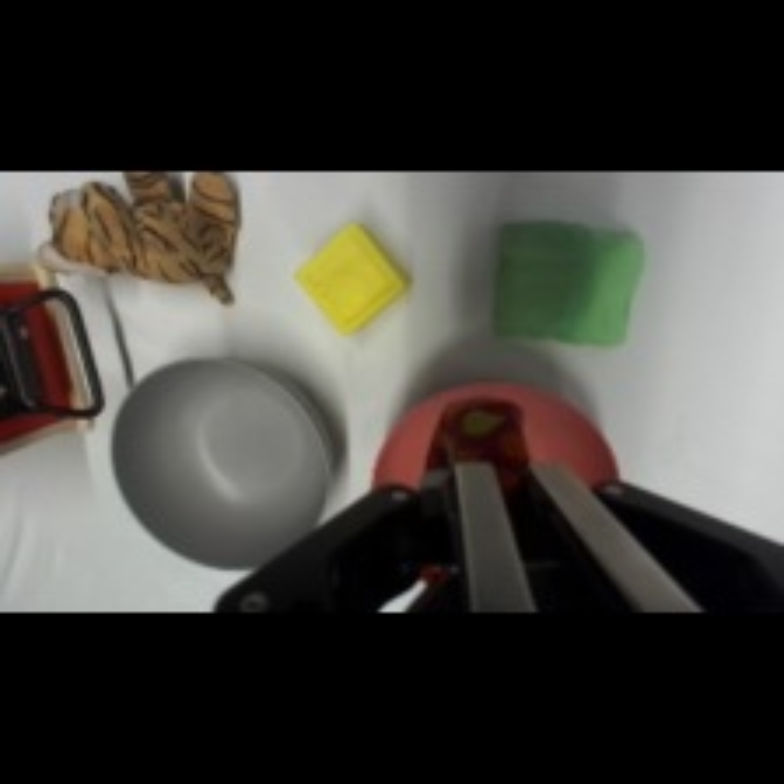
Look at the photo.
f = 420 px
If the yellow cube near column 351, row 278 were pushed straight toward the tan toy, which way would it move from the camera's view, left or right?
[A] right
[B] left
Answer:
[B]
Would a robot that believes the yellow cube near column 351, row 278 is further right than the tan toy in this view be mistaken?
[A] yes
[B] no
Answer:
[B]
